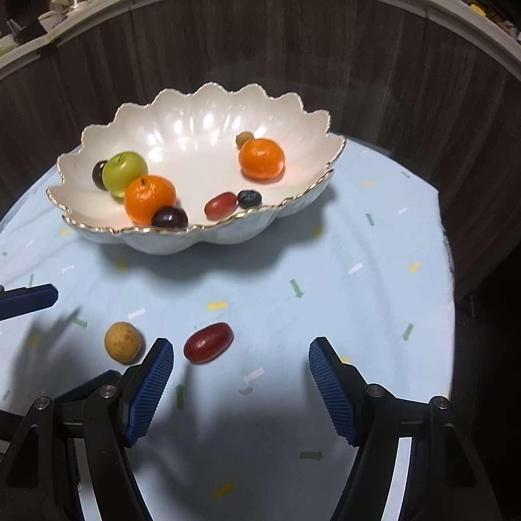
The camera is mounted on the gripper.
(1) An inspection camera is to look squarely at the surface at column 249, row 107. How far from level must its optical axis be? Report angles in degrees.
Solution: 44 degrees
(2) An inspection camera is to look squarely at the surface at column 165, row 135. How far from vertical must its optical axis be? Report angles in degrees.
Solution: 43 degrees
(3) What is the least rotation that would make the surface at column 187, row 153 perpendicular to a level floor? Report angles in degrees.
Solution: 86 degrees
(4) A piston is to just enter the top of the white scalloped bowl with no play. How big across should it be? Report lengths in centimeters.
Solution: 27.2 centimetres
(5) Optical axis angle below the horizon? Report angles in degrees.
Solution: 54 degrees
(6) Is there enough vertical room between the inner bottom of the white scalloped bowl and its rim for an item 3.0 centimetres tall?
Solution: Yes
